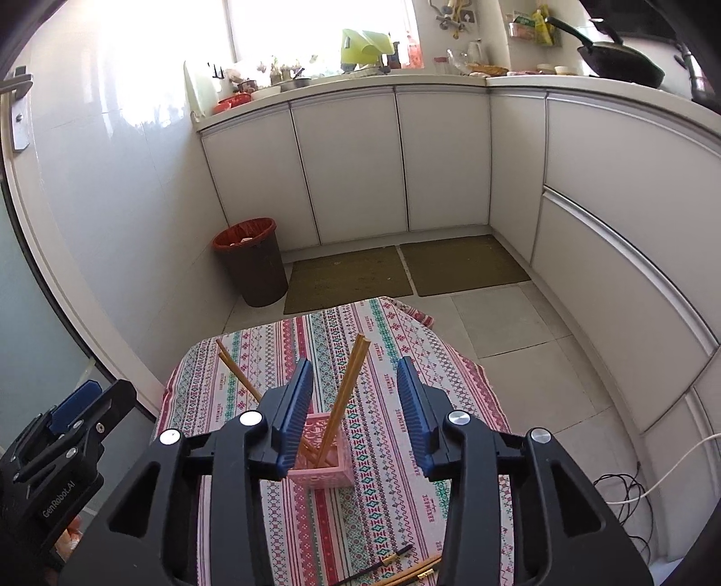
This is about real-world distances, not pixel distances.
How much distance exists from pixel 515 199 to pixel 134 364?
4.198 ft

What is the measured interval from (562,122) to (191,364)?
113.9 centimetres

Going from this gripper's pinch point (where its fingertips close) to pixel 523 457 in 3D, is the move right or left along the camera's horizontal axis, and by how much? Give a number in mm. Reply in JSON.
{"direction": "right", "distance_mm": 50}

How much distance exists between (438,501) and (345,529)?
4.93 inches

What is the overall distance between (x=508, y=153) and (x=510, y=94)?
0.241 m

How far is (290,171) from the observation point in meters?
1.016

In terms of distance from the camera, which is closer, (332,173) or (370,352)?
(370,352)

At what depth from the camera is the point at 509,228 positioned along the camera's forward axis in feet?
3.303

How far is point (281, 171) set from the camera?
1012 mm

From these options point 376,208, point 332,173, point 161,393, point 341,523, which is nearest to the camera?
point 341,523

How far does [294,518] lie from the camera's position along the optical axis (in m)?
0.279

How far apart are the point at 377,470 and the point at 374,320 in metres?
0.296

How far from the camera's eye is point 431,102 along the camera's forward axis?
85.3 centimetres

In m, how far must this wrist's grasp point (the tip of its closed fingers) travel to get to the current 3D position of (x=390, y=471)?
0.282

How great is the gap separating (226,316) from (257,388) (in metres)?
0.686

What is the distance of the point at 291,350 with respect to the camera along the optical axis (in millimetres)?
520

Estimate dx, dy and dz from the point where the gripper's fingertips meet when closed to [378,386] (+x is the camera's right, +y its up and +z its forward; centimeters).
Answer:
(3.6, -10.8, 30.9)

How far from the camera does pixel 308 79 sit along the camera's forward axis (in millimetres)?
1059

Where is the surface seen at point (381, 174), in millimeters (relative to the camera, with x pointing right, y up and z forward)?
(105, 499, 1045)

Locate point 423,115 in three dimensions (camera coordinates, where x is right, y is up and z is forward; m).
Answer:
(0.262, 0.710, 0.889)

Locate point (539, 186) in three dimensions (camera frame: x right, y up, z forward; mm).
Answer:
(611, 369, 722)

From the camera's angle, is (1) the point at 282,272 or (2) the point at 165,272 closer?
(2) the point at 165,272

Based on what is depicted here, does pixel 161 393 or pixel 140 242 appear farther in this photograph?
pixel 140 242

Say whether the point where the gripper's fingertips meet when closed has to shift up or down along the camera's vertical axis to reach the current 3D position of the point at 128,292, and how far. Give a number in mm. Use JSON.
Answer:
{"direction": "up", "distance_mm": 50}

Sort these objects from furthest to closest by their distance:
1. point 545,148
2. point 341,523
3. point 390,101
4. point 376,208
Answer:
point 376,208 → point 390,101 → point 545,148 → point 341,523

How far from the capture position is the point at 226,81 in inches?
41.54

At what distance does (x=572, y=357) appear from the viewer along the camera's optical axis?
2.146 ft
